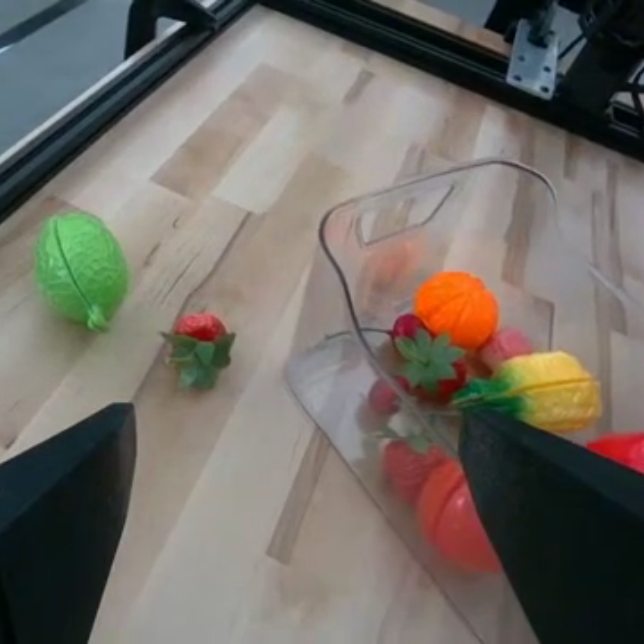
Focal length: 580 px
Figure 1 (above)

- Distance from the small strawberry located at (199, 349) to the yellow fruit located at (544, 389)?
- 7.4 in
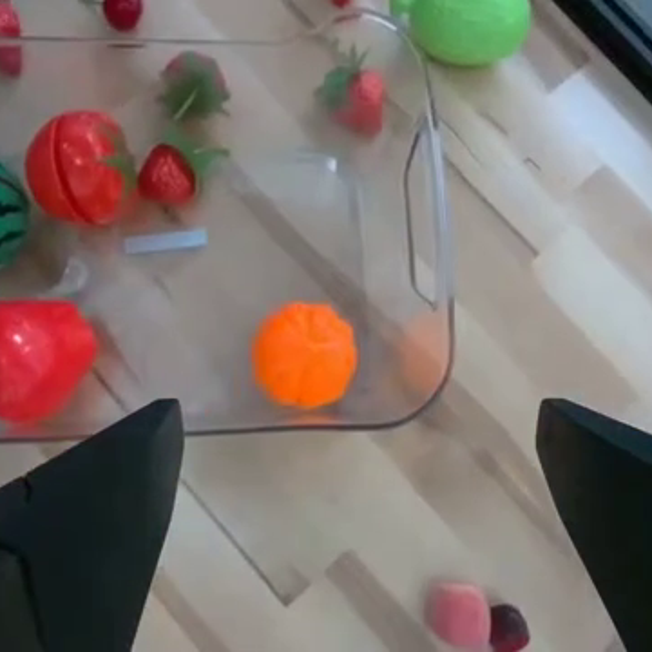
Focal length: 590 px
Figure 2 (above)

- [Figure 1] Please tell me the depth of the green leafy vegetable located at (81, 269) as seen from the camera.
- 11.9 in
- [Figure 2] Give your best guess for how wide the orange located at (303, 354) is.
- 2.0 in
